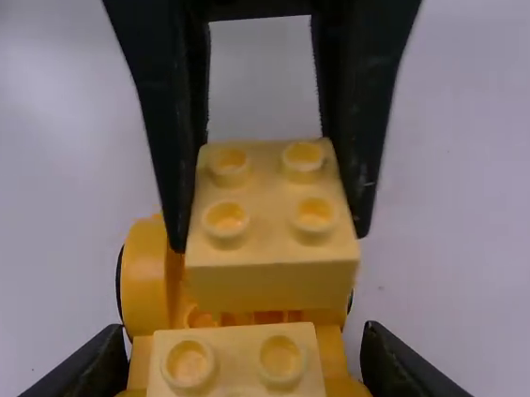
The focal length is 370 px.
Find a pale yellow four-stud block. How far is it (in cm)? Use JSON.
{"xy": [274, 215], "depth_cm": 7.5}
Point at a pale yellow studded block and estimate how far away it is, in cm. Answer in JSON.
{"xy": [236, 384], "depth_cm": 6.5}
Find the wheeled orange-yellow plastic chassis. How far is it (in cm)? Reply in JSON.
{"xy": [332, 353], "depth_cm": 8.3}
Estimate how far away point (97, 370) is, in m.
0.075
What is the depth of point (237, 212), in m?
0.075
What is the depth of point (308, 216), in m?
0.074
